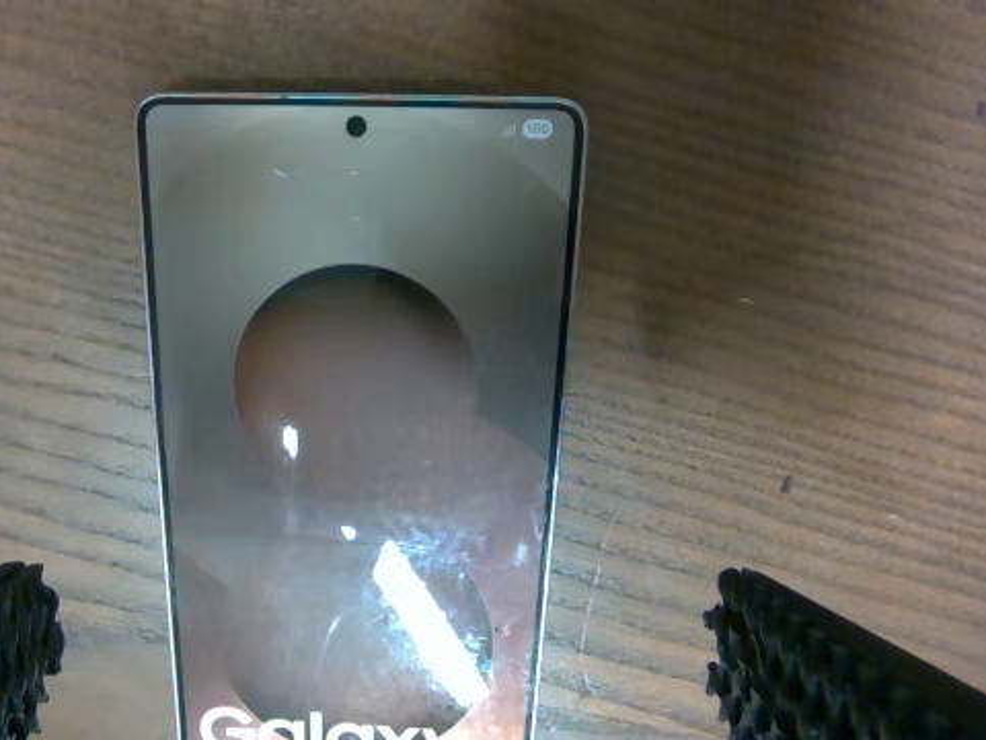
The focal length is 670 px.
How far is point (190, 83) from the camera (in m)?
0.119
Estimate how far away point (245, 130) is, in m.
0.112
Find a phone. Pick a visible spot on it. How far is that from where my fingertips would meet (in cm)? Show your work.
Where the fingertips would meet: at (391, 607), depth ≈ 9.5 cm
Phone: at (362, 216), depth ≈ 11.5 cm
Ahead = object depth - fingertip depth = 11.5 - 9.5 = 2.0 cm
Right of the fingertips ≈ -0.5 cm
Down from the fingertips ≈ -6.0 cm
Distance = √(ahead² + right² + down²) = √(2.0² + (-0.5)² + (-6.0)²) = 6.3 cm
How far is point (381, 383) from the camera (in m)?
0.123
